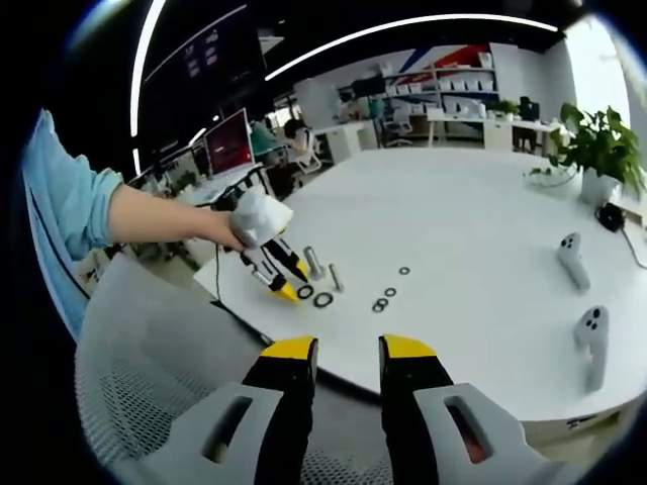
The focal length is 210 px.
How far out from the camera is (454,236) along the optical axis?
0.413 meters

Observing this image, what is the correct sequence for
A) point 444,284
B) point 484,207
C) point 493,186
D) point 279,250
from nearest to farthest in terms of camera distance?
point 444,284 < point 279,250 < point 484,207 < point 493,186

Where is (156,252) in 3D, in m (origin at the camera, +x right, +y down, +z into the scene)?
(-3.686, 0.181, 3.156)

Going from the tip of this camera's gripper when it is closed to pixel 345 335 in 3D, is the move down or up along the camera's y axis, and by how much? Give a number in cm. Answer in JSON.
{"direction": "down", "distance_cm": 8.4}

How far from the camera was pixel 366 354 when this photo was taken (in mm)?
266

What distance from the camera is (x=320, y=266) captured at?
1.386 ft

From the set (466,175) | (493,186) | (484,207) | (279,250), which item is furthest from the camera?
(466,175)

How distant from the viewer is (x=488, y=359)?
198 millimetres

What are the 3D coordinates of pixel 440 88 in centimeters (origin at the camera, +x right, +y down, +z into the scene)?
(229.2, -350.5, 350.8)

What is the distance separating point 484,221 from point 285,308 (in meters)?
0.479

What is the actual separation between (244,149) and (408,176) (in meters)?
0.648

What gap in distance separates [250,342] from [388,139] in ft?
15.530

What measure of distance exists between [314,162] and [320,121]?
382.8 centimetres

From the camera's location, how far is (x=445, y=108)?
3749 millimetres

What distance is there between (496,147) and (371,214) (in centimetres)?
260.8

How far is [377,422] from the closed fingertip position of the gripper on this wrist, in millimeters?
168

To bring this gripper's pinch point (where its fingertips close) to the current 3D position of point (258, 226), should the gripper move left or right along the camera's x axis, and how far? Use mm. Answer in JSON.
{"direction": "left", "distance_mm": 120}

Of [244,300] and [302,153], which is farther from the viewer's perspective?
[302,153]

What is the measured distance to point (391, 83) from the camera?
13.556 feet

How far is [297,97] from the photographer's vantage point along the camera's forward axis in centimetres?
536.7

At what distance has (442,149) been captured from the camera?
3.268 ft

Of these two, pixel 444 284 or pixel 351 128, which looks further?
pixel 351 128

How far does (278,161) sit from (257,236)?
2786mm

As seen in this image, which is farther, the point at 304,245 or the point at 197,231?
the point at 304,245

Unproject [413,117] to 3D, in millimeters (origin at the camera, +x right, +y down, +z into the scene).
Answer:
(1676, -2805, 3993)

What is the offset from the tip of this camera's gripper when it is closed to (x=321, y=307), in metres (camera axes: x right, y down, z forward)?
(-0.040, 0.056, 0.231)

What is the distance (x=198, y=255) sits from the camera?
1.915 metres
